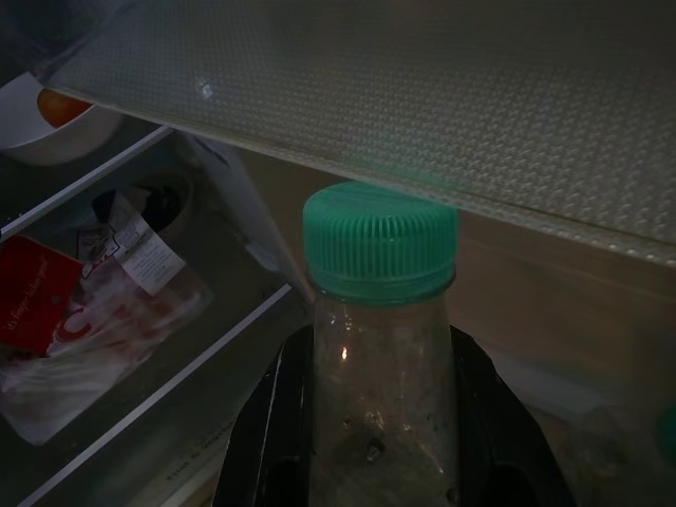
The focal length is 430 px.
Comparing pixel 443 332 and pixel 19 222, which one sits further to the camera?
pixel 19 222

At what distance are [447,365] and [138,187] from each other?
677mm

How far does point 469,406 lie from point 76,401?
2.048ft

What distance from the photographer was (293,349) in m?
0.089

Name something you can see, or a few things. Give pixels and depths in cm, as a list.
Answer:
- green ribbed cap (380, 240): 7.2 cm

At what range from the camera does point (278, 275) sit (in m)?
0.612

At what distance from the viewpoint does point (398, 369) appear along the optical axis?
7.7 centimetres

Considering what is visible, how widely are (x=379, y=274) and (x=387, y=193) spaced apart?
0.019 meters

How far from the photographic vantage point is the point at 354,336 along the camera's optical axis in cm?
7.8

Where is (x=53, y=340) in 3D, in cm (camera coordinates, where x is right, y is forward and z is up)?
(-35.6, 52.9, -11.6)

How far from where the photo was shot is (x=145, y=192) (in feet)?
2.195

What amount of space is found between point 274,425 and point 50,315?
575mm

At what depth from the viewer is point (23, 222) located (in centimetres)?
45.0

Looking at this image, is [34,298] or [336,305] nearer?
[336,305]

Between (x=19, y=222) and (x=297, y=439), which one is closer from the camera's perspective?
(x=297, y=439)

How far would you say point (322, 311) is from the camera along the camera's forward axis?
3.24 inches

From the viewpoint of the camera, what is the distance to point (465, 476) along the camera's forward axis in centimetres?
7.7

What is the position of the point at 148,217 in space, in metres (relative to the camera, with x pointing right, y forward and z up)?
(-0.292, 0.653, 0.047)
